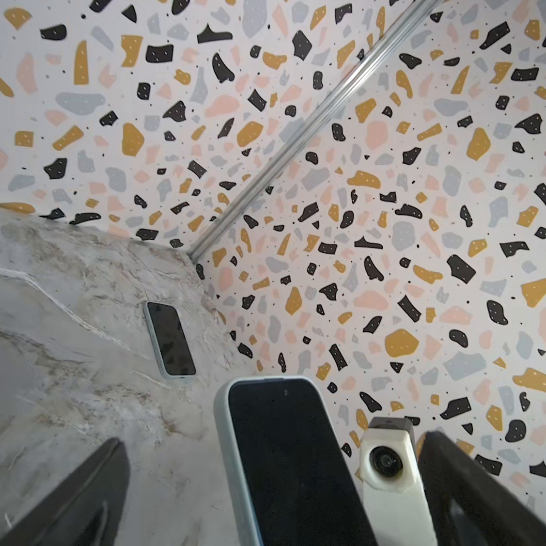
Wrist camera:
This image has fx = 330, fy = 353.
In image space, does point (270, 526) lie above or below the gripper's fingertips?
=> below
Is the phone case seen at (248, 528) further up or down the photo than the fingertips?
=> down
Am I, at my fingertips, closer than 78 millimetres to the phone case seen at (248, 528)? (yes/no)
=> yes
